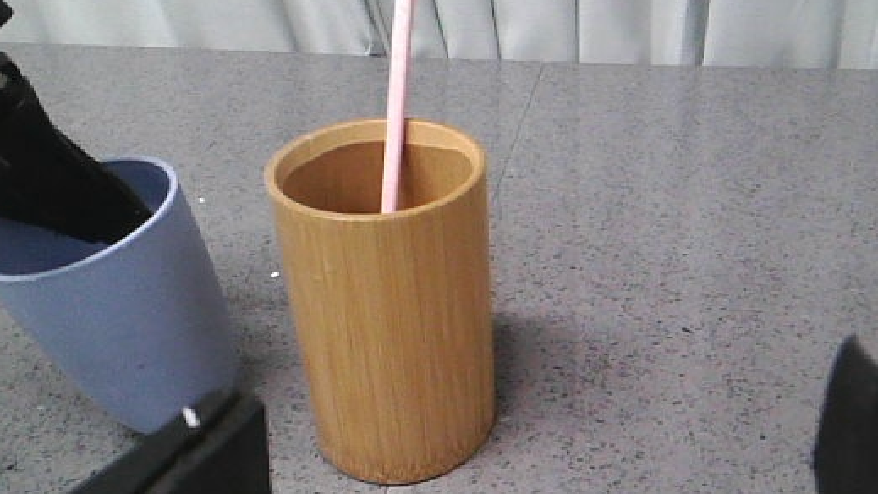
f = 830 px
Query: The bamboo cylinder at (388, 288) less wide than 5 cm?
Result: no
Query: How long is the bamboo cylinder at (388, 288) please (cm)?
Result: 14.9 cm
